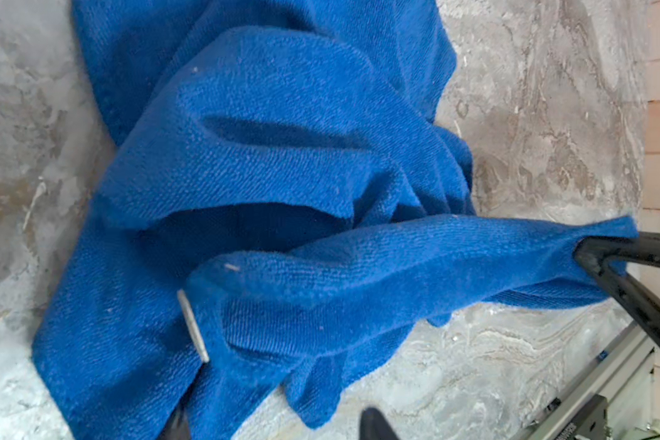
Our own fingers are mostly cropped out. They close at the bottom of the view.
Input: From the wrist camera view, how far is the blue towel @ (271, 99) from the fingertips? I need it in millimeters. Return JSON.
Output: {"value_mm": 91}
